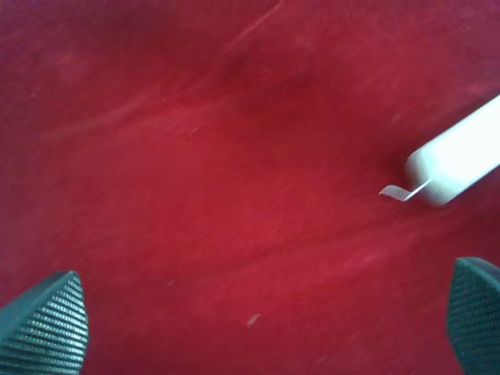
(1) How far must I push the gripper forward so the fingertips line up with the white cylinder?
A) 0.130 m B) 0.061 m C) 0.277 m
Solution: C
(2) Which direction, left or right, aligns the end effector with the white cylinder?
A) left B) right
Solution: B
